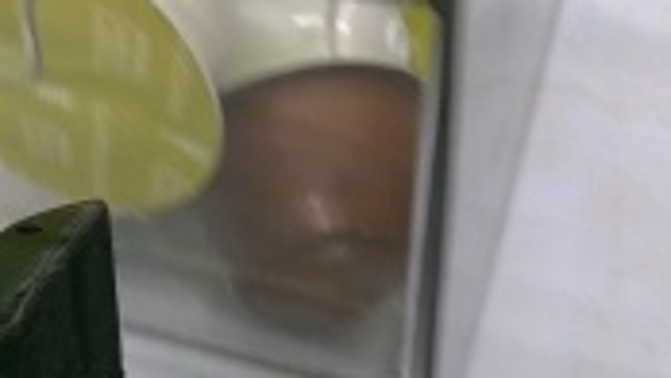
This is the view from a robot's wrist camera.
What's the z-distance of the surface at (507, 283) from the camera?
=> 18.3 cm
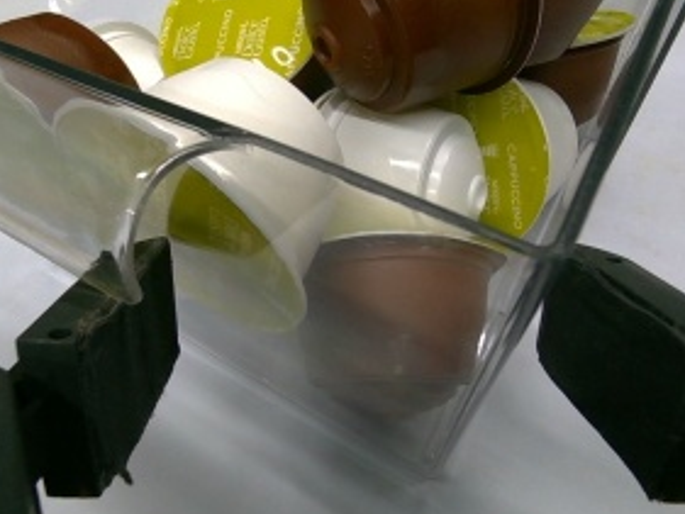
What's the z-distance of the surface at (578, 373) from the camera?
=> 8.7 cm
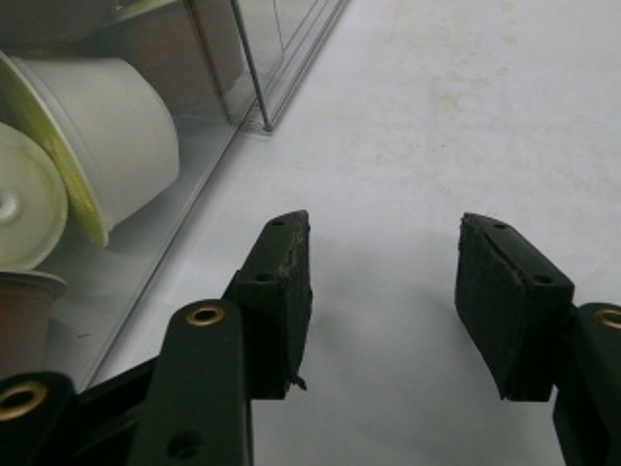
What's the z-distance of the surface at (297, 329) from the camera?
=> 8.2 cm
